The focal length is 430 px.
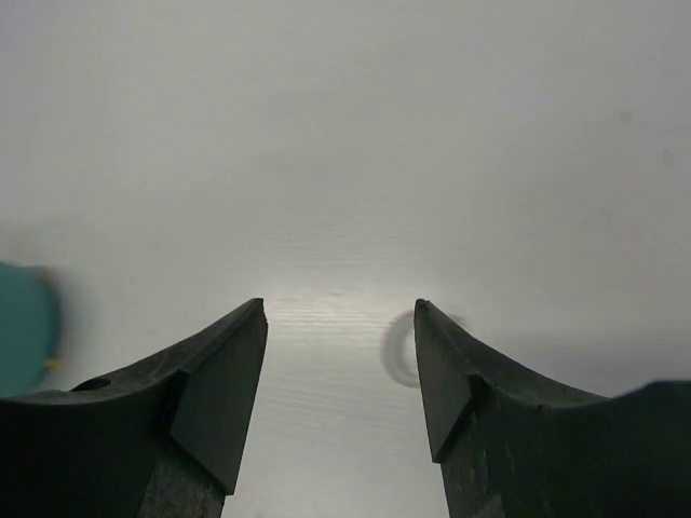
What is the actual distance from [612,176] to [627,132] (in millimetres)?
32

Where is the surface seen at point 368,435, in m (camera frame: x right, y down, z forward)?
(0.010, 0.126, 0.295)

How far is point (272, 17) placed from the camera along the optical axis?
1.257 feet

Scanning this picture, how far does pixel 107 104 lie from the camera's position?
430 millimetres

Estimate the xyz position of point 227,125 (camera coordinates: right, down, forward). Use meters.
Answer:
(-0.115, -0.117, 0.379)

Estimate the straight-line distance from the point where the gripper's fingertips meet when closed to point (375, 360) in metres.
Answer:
0.165

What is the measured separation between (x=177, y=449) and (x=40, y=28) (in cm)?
60.1

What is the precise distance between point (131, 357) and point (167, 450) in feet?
1.119

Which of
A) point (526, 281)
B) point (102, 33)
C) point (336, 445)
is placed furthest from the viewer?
point (102, 33)

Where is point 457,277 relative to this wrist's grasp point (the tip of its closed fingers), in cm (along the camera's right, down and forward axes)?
(7.7, -0.4, 14.6)

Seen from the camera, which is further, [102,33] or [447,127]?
[102,33]

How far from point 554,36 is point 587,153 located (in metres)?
0.093

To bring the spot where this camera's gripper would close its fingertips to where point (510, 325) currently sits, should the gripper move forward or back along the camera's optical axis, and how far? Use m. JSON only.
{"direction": "forward", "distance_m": 0.130}

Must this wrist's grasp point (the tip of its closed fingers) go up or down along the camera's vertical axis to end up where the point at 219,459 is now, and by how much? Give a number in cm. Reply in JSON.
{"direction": "down", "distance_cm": 2.9}

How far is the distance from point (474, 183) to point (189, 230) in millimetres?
243

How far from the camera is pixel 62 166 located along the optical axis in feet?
1.426

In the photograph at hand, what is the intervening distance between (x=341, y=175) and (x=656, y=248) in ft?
0.722

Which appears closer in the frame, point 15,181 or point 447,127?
point 447,127

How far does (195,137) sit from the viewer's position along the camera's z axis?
0.387m

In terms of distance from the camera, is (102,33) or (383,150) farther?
(102,33)

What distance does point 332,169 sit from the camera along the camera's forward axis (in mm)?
339

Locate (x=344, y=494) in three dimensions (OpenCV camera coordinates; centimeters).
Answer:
(-0.7, 16.7, 29.3)

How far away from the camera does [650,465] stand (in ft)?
0.112

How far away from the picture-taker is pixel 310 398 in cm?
31.2

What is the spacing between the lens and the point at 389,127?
330mm

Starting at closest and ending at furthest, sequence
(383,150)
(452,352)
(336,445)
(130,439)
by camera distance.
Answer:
(130,439), (452,352), (336,445), (383,150)

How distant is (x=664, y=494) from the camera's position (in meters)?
0.033
